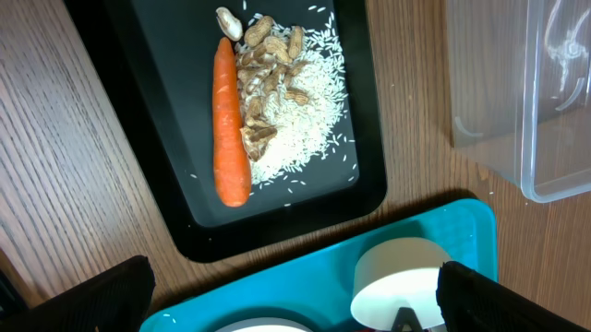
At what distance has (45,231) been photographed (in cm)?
26.1

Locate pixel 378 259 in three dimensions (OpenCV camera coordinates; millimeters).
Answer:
(85, 96, 311)

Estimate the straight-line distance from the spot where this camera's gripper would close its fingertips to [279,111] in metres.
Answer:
0.168

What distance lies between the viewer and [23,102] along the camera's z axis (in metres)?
0.226

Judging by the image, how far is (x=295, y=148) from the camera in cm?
27.3

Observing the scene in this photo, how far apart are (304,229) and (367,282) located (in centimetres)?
8.8

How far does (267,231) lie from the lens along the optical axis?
0.927ft

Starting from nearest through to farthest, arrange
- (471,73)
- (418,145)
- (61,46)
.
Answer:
(61,46) → (471,73) → (418,145)

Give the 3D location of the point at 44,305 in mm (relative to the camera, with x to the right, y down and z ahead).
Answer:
(-52, 29, 61)

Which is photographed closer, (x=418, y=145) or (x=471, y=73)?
(x=471, y=73)

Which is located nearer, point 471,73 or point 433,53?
point 471,73

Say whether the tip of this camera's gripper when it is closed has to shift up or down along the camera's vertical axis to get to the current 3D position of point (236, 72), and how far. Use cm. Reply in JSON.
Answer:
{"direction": "up", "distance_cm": 10.8}

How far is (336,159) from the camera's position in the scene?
0.951ft

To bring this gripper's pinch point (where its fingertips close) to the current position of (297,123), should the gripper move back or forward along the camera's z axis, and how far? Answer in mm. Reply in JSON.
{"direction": "forward", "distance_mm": 162}

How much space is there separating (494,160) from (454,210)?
0.103m

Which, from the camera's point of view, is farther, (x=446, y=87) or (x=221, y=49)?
(x=446, y=87)

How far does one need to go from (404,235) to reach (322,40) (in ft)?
0.745

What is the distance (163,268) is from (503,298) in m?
0.299

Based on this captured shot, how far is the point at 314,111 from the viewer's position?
262mm

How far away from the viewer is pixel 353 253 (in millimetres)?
334

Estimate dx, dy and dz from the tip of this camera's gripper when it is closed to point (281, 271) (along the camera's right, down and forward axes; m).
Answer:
(-0.015, 0.079, 0.227)

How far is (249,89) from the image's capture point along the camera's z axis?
236 mm

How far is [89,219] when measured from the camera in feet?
0.870

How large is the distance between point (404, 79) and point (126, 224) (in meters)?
0.289

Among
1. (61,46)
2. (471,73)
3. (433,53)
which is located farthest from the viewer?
(433,53)

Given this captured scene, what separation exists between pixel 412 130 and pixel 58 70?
12.03 inches

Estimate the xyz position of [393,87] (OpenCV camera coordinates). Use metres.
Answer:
(0.091, -0.075, 0.279)
